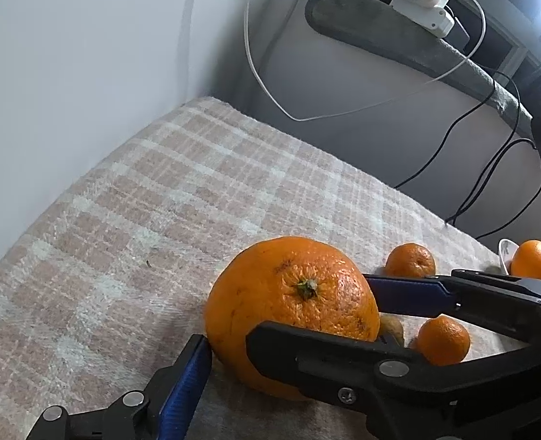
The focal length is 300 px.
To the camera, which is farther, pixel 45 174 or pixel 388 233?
pixel 388 233

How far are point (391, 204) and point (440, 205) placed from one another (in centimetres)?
24.3

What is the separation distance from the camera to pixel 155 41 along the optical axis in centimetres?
17.8

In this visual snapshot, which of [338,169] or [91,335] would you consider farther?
[338,169]

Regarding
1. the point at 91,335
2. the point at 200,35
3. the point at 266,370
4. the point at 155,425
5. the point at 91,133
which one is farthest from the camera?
the point at 200,35

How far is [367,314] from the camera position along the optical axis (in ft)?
0.331

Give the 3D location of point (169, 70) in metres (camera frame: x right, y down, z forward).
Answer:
(-0.087, -0.130, 0.225)

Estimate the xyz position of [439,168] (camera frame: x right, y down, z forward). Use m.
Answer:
(0.267, -0.090, 0.423)

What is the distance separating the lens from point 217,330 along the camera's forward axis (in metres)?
0.100

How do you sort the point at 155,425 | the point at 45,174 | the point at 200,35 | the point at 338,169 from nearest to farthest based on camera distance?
the point at 155,425 < the point at 45,174 < the point at 200,35 < the point at 338,169

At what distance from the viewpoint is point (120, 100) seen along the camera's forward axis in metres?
0.179

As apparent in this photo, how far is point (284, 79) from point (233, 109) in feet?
0.492

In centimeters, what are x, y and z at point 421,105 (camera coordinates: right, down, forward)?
(21.3, -17.5, 37.5)

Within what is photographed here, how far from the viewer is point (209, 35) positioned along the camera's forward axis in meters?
0.255

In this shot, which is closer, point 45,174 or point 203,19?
point 45,174

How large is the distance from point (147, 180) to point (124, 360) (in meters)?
0.120

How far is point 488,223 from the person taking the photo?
0.446 meters

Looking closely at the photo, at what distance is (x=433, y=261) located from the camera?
7.58 inches

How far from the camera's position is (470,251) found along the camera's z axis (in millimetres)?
298

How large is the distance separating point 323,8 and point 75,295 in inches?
16.32

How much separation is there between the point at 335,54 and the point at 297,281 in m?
0.379

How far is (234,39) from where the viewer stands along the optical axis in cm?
31.8

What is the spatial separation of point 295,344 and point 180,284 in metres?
0.086
